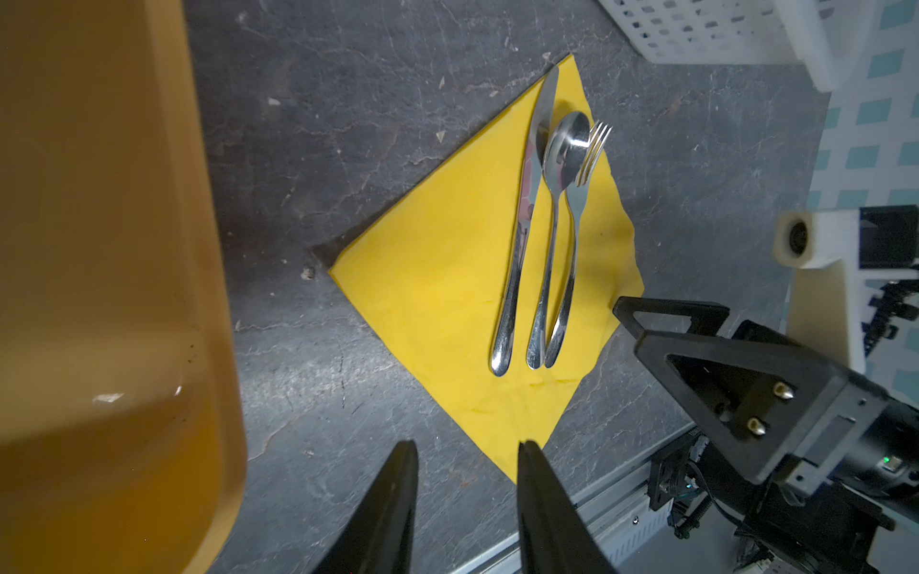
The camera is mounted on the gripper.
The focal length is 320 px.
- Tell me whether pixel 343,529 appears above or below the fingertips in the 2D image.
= below
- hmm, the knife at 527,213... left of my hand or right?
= right
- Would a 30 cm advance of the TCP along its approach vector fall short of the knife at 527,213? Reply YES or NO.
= NO
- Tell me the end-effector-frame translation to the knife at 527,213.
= right by 4.3 cm, then up by 2.9 cm, then forward by 14.3 cm
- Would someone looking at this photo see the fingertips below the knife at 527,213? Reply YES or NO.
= YES
